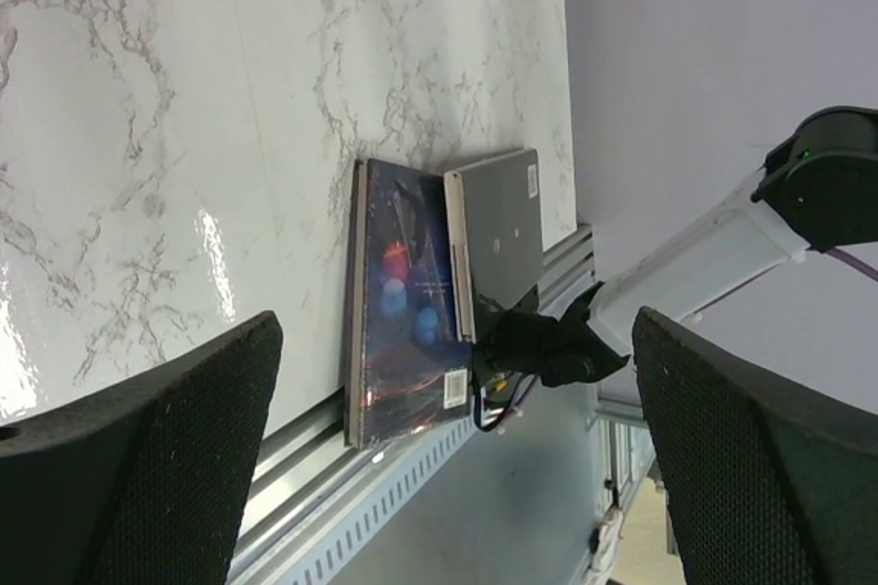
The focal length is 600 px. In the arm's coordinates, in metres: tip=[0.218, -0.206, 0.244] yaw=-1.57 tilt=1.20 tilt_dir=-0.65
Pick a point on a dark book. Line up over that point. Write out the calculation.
Dark book: pixel (408, 385)
Spot straight below the gripper: (34, 270)
Gap right in the picture ≈ 0.253 m
Gap up in the picture ≈ -0.112 m
Picture right, in the arm's axes = (cos(yaw), sin(yaw)) = (cos(-1.57), sin(-1.57)) = (0.001, -1.000)
Picture up, in the arm's axes = (-sin(yaw), cos(yaw)) = (1.000, 0.001)
Move = gap right · picture right + gap up · picture up = 0.253 · (0.001, -1.000) + (-0.112) · (1.000, 0.001) = (-0.112, -0.253) m
Goal = tip + move = (0.218, -0.206) + (-0.112, -0.253) = (0.106, -0.459) m
Distance to move = √((-0.112)² + (-0.253)²) = 0.277 m
Lined up to begin with (within 0.02 m)? 0.277 ≥ 0.02, so no
